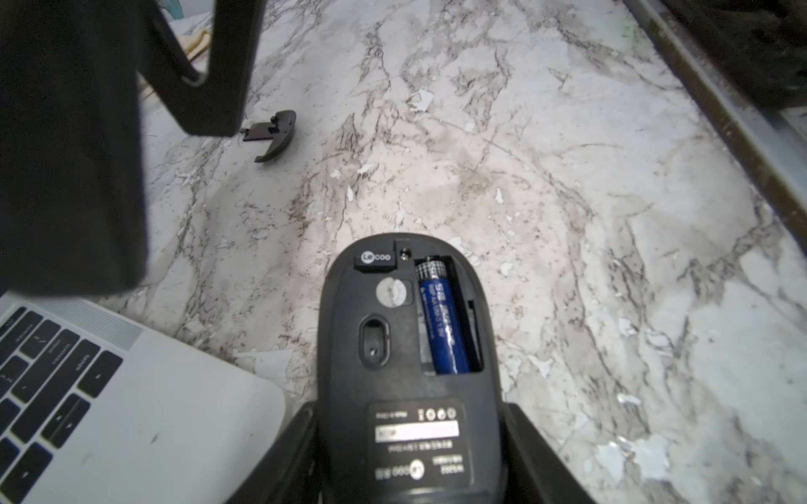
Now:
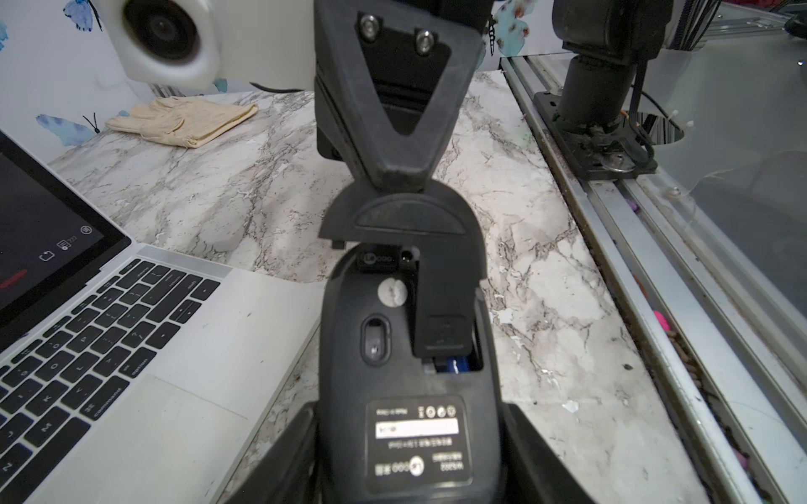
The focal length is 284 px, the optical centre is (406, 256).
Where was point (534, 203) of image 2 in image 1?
[669, 166]
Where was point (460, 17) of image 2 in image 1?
moved
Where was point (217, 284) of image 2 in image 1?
[118, 362]
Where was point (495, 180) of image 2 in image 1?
[582, 123]
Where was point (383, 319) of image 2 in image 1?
moved
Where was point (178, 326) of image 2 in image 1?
[50, 455]
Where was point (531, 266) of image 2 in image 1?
[691, 320]
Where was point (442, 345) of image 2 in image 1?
moved
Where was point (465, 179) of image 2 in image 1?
[526, 125]
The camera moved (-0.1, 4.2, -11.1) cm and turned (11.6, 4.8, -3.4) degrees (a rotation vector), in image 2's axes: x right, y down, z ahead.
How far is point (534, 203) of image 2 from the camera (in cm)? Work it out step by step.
In image 1: (669, 166)
Lens distortion: small
Corrected for the turn = (669, 166) rotated by (-11.6, -4.8, 3.4) degrees = (623, 243)
Parallax in x = 623 - 534 = 89 px
Pixels from centre = 623 - 406 = 217 px
Depth = (focal length * move right - pixels from centre * move ahead) / parallax = (284 * (-0.1) - 217 * (-11.1)) / 89 = (-28.4 - (-2408.7)) / 89 = 2380.3 / 89 = 26.7 cm
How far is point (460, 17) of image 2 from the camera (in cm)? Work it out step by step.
In image 1: it moved, so can't triangulate
Estimated depth ≈ 10.2 cm
